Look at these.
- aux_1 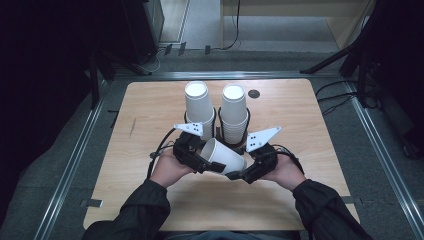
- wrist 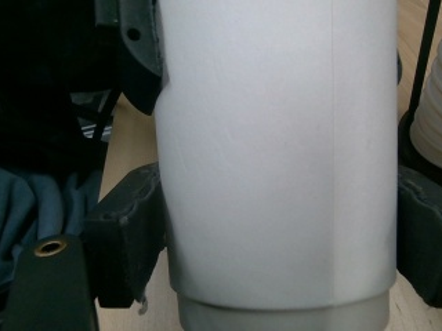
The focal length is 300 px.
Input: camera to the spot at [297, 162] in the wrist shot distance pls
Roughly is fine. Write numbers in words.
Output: Six centimetres.
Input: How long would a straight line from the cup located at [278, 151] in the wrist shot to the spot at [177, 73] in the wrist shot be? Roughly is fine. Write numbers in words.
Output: Three centimetres.
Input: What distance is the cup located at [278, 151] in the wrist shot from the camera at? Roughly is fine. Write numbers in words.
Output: Six centimetres.
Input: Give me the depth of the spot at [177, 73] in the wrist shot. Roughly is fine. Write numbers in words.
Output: Seven centimetres.
